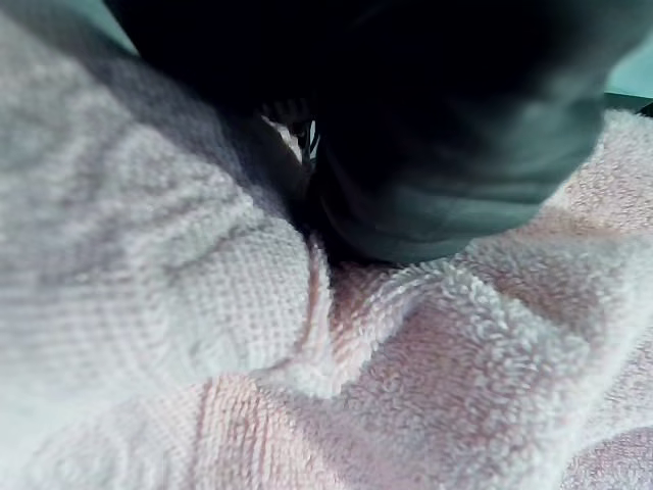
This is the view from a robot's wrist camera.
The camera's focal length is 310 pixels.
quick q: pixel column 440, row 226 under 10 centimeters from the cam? yes
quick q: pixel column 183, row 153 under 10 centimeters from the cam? yes
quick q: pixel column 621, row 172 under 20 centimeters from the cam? yes
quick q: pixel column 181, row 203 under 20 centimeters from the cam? yes
